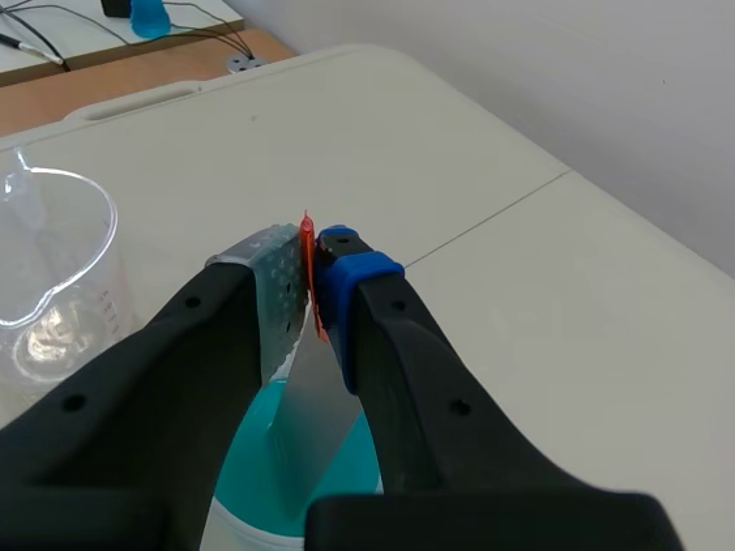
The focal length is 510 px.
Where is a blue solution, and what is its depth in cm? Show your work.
Position in the image: (150, 21)
Edge pixels: (132, 11), (166, 11)
Span in pixels = 166 - 132 = 34 px
Real span: about 5.8 cm
Depth = focal length * real span / span in pixels = 510 * 5.8 / 34 = 87.0 cm
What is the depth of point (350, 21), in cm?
79.3
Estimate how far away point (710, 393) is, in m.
0.317
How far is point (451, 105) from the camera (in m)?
0.501
